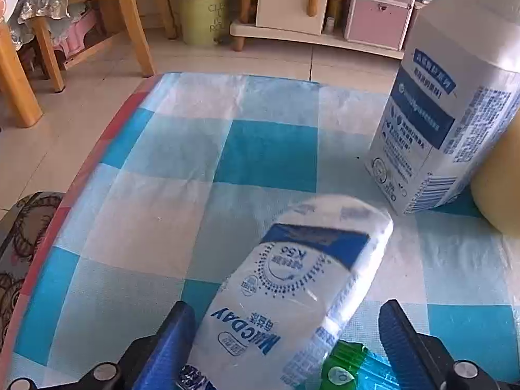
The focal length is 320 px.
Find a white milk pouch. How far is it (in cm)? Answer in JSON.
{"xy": [293, 312], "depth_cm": 10.6}
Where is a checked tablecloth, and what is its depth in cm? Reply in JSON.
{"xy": [246, 161], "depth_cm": 17.5}
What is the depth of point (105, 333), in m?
0.114
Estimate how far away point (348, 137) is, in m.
0.195
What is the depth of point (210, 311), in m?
0.108
